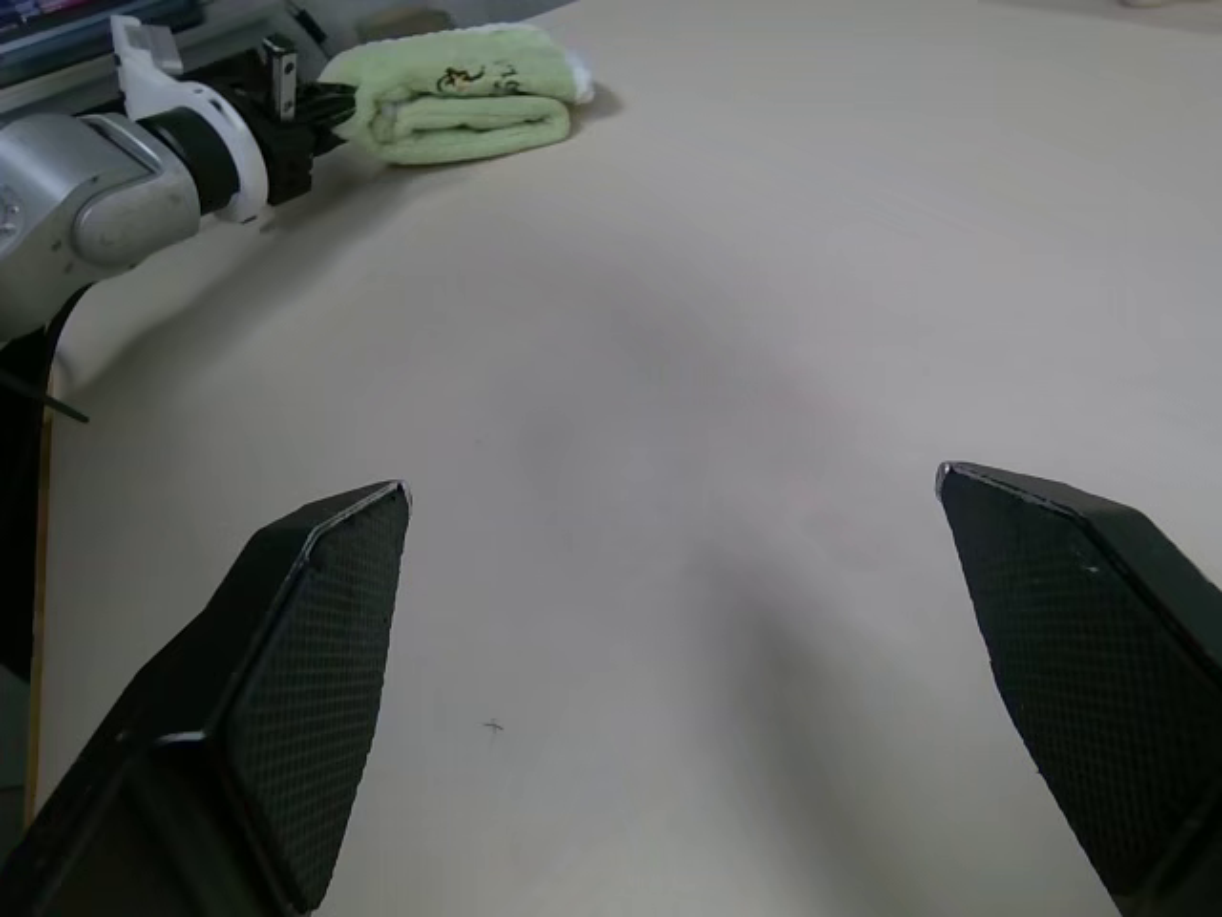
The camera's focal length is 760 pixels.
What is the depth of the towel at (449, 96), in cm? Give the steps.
Physical span ~ 13.7 cm
Edge pixels: (356, 108), (591, 79)
Apparent span = sqrt((591 - 356)**2 + (108 - 79)**2) = 237 px
Depth = focal length * physical span / apparent span = 760 * 13.7 / 237 = 43.9 cm
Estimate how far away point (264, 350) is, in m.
0.352
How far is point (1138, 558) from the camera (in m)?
0.068
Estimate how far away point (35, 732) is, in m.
0.226
